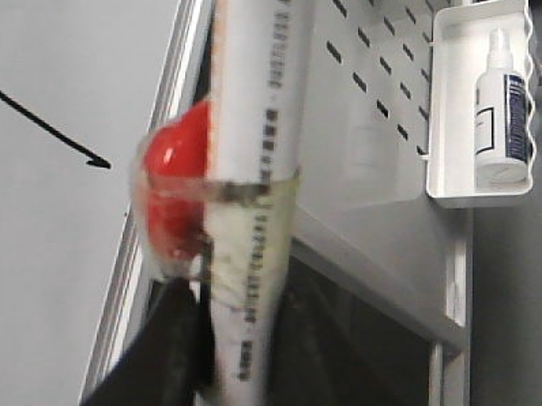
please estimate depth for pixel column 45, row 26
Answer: 242 mm.
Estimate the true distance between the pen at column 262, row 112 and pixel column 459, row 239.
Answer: 579 mm.
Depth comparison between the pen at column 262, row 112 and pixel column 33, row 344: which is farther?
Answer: Pixel column 33, row 344.
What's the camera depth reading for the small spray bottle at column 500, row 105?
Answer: 571 mm.
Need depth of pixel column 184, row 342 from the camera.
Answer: 91 mm.
